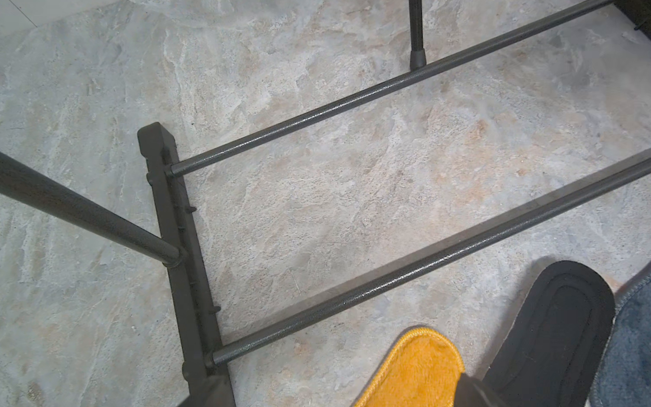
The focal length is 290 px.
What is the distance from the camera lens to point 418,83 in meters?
0.339

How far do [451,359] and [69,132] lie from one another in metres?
0.472

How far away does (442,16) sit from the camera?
14.66 inches

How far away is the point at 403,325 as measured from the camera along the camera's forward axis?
0.245 meters

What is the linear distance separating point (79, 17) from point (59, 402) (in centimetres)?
46.0

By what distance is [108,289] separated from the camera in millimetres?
291

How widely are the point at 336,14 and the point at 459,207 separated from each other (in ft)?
0.938

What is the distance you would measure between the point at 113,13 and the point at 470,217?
532 mm

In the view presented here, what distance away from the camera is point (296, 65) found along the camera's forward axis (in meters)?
0.369

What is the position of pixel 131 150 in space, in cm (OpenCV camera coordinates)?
(-21.9, -5.5, 35.0)

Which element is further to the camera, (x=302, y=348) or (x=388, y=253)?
(x=388, y=253)

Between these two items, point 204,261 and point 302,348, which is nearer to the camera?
point 302,348

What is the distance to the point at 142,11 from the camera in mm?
438

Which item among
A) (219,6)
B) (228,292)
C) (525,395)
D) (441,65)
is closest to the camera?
(525,395)

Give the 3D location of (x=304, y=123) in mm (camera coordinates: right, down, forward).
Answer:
(-22, -78, 318)

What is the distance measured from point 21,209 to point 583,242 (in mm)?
572

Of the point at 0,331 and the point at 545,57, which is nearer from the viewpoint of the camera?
the point at 0,331

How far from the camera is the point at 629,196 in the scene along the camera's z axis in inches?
10.29

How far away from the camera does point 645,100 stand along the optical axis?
29.6cm

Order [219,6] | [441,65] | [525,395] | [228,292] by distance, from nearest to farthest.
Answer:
[525,395]
[228,292]
[441,65]
[219,6]

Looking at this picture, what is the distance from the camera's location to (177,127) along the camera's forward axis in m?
0.355

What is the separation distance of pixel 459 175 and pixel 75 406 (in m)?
0.400

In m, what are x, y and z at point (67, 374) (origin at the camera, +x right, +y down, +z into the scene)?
(-0.228, 0.143, 0.265)
